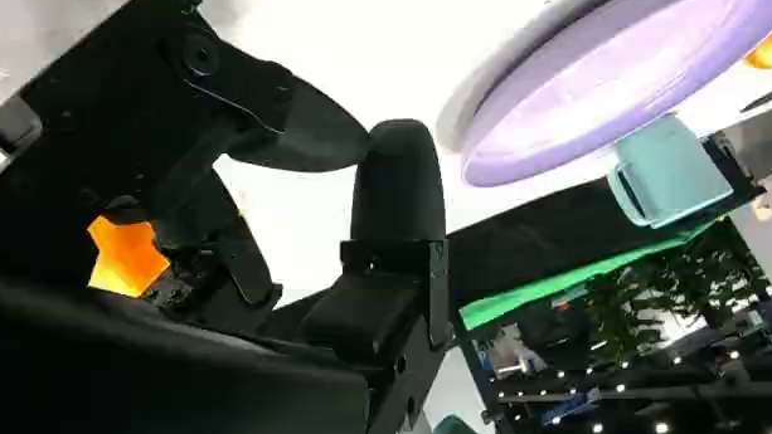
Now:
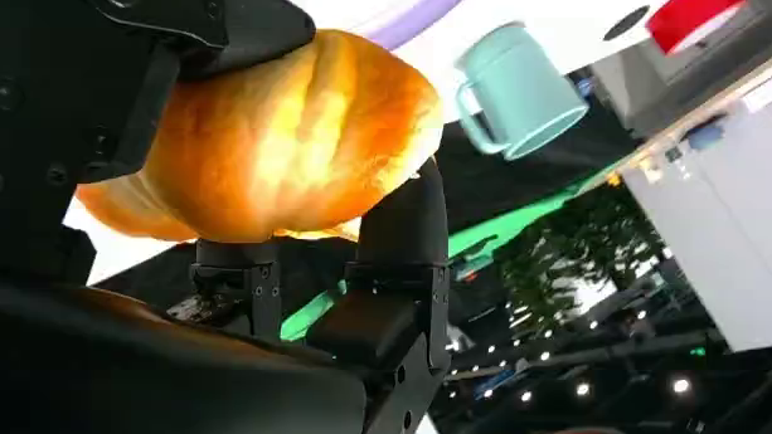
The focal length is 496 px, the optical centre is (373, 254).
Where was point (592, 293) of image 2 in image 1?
[680, 328]
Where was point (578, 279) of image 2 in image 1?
[666, 312]
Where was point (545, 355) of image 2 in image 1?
[622, 387]
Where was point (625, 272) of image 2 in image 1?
[720, 309]
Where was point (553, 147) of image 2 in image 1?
hidden
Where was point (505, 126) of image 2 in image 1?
[654, 205]
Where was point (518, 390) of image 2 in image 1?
[589, 421]
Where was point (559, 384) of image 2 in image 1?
[636, 419]
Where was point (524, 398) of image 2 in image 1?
[595, 429]
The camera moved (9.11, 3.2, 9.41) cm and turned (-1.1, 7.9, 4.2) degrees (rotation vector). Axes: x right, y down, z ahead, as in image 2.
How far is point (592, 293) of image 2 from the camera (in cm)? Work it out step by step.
In image 1: (680, 328)
Lens distortion: small
With the camera's turn undone = (680, 328) rotated by (1.1, -7.9, -4.2) degrees = (596, 295)
Disparity in x = 596 - 592 = 4 px, too small to triangulate
Depth ≈ 406.1 cm
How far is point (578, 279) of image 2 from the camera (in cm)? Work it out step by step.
In image 1: (666, 312)
Lens distortion: small
With the camera's turn undone = (666, 312) rotated by (1.1, -7.9, -4.2) degrees = (583, 281)
Disparity in x = 583 - 578 = 5 px, too small to triangulate
Depth ≈ 403.4 cm
